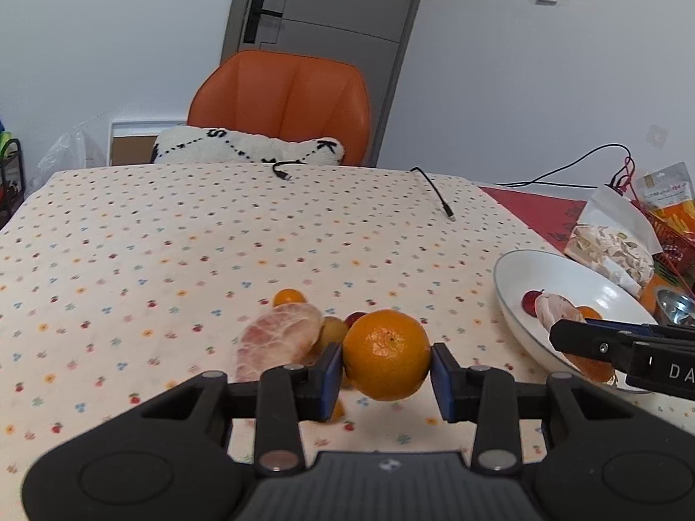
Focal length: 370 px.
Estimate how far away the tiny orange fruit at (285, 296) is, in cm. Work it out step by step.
True span ~ 2.2 cm
Edge pixels: (272, 299), (303, 294)
Apparent span = sqrt((303 - 272)**2 + (299 - 294)**2) = 31 px
Depth = focal length * true span / apparent span = 370 * 2.2 / 31 = 26.3 cm
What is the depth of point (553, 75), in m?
0.983
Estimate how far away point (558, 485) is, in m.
0.050
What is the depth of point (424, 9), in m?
1.504
